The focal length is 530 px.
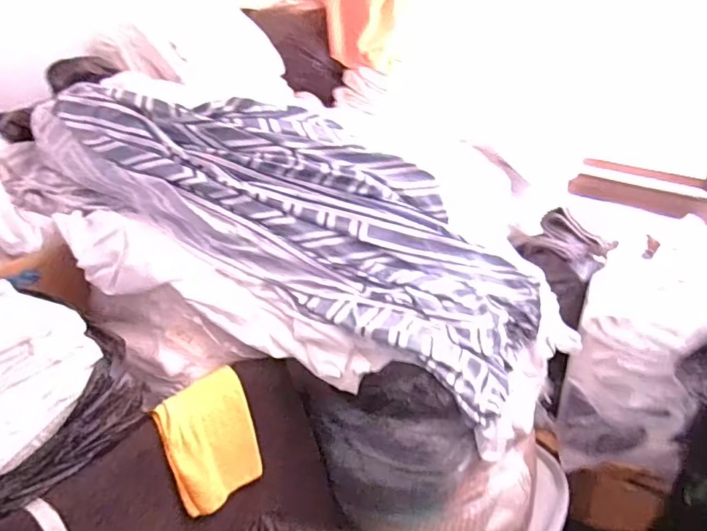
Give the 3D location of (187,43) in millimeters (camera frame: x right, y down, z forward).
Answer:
(-383, -520, 1320)

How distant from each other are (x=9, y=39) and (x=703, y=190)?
1.995 metres

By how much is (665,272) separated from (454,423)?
666 mm

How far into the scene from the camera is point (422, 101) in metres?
1.520

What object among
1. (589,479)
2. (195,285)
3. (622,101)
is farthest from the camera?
(622,101)

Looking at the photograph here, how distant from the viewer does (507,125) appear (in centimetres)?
151.3

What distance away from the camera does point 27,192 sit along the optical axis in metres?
0.937

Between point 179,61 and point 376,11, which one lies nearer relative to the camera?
point 179,61

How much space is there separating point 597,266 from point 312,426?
80.1 cm

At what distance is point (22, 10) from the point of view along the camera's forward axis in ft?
5.388

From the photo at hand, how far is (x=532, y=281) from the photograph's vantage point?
3.105 ft

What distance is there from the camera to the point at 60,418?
2.163 feet

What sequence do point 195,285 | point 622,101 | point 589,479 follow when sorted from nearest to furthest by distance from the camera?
1. point 195,285
2. point 589,479
3. point 622,101

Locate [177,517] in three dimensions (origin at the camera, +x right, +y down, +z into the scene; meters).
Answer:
(-0.238, 0.347, 0.753)

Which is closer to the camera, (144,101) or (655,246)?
(144,101)

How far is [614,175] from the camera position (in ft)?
4.481

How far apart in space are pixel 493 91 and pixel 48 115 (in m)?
1.085

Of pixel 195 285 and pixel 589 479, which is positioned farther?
pixel 589 479

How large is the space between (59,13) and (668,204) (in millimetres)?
1833

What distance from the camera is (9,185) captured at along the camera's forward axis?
0.940m

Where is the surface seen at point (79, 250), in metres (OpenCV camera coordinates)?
(-0.401, -0.021, 0.840)

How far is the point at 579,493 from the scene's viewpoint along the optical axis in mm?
1219

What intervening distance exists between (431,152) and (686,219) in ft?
2.271
